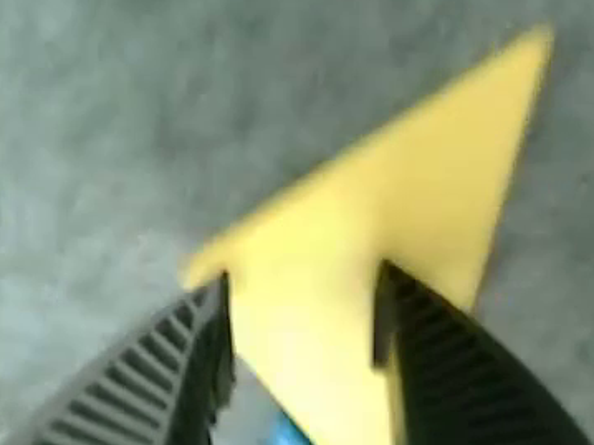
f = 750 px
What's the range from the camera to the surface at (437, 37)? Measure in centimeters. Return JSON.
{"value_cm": 12.6}
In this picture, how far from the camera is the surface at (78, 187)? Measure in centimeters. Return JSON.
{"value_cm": 14.2}
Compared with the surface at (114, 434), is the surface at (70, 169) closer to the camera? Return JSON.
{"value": false}
